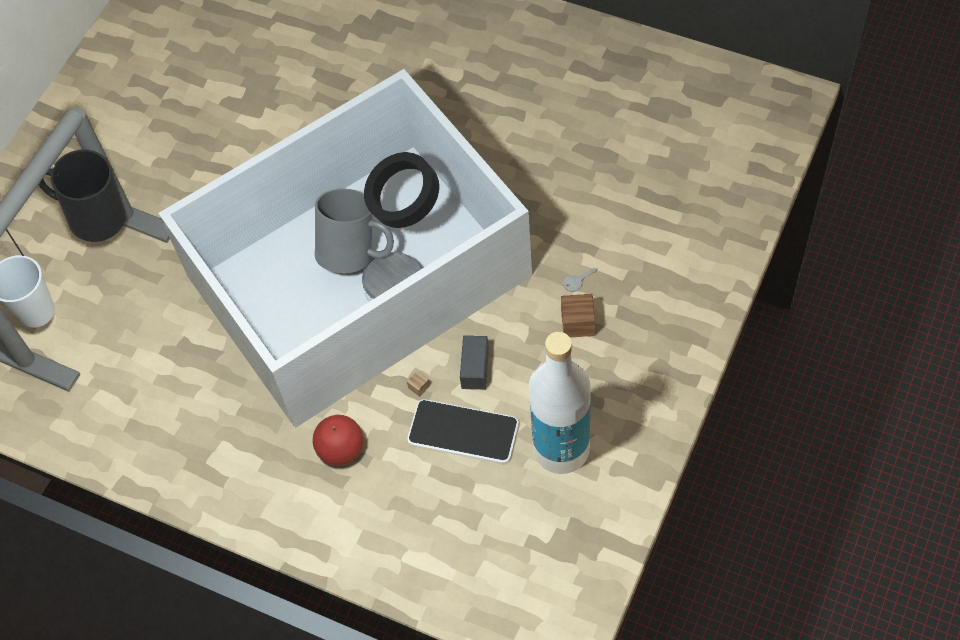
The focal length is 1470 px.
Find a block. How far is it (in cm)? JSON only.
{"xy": [474, 362], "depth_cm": 200.1}
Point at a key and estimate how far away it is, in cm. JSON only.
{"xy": [576, 281], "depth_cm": 209.2}
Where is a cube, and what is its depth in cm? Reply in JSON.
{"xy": [418, 383], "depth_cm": 200.9}
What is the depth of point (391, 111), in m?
2.12
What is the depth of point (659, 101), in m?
2.24
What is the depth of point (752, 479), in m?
2.68
